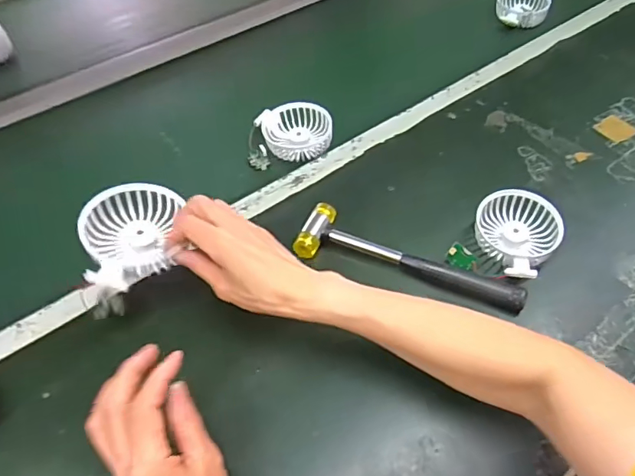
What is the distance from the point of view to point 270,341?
0.469 m

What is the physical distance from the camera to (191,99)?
87.1 cm

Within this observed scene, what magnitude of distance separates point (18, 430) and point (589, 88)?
76.7 centimetres

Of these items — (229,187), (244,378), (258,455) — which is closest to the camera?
(258,455)

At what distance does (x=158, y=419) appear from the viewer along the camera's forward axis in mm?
339

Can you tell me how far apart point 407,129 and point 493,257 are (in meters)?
0.225

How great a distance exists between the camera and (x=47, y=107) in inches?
30.48

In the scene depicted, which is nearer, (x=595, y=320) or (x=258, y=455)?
(x=258, y=455)

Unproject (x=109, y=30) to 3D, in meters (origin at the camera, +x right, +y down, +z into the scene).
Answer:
(-0.445, -0.453, 1.168)

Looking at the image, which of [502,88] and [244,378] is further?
[502,88]

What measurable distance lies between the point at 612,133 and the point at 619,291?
23.8 cm

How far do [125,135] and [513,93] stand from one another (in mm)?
590

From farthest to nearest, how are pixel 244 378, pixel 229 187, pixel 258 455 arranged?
pixel 229 187 → pixel 244 378 → pixel 258 455

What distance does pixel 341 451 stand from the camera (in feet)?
1.302

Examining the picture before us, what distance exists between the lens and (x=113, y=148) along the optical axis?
805mm

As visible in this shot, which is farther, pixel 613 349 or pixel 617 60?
pixel 617 60

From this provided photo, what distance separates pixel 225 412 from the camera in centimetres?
42.2

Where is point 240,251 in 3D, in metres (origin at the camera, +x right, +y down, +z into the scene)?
(-0.061, 0.012, 0.419)

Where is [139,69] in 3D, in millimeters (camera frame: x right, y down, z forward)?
(-266, -258, 812)

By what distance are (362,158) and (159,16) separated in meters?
0.850

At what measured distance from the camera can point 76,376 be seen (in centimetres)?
46.1

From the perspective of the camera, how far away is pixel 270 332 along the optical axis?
47.5 cm

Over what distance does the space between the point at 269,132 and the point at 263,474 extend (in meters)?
0.428
